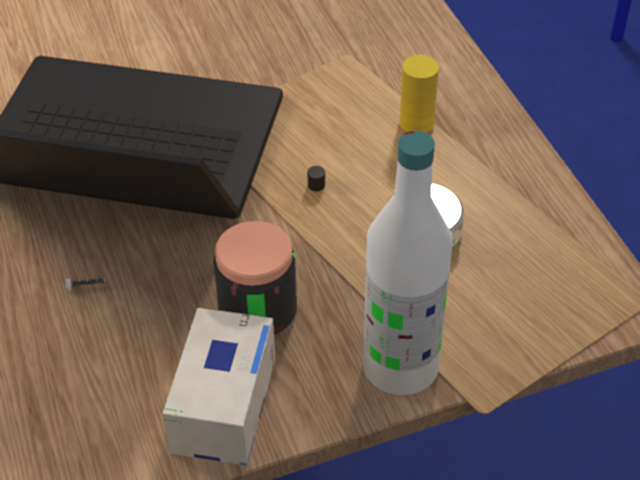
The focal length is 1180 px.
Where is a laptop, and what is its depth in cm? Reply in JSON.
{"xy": [136, 121], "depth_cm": 141.7}
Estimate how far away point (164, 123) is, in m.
1.42
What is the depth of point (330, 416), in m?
1.15
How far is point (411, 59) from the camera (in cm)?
137.5
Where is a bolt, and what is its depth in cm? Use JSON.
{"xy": [81, 282], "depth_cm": 125.4}
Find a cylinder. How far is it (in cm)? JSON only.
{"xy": [418, 93], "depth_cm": 137.0}
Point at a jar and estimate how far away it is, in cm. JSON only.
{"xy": [256, 273], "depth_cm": 114.2}
